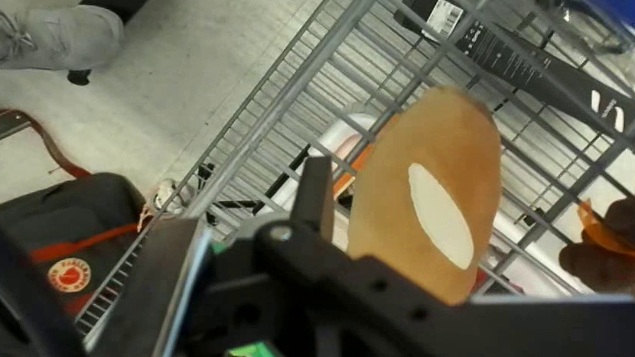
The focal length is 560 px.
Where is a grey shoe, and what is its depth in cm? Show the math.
Position in the image: (53, 40)
Opposite edges: (47, 10), (48, 68)
Size in pixels = sqrt((48 - 47)^2 + (68 - 10)^2) = 58 px
True size: about 8.3 cm
Distance = focal length * true size / size in pixels = 560 * 8.3 / 58 = 80.1 cm
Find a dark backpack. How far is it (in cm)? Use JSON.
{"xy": [68, 276], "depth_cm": 91.3}
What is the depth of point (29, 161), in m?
0.949
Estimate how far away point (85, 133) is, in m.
0.939
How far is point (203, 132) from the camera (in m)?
0.949
